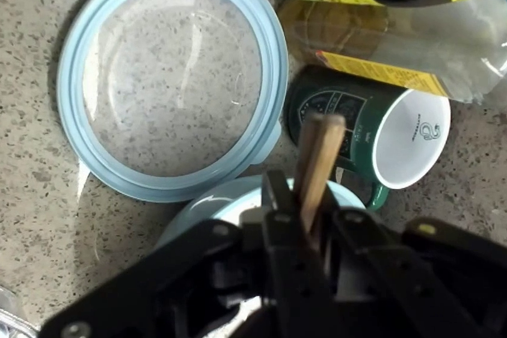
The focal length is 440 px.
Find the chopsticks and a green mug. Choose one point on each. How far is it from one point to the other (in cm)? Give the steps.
Chopsticks: at (318, 159), depth ≈ 13.4 cm
Green mug: at (360, 141), depth ≈ 33.3 cm
Offset in the image plane ≈ 7.9 cm
Depth offset = 33.3 - 13.4 = 19.9 cm
Straight-line distance = √(offset in the image plane² + depth offset²) = √(7.9² + 19.9²) = 21.4 cm
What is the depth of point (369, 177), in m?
0.35
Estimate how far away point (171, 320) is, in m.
0.11
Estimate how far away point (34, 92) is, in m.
0.30
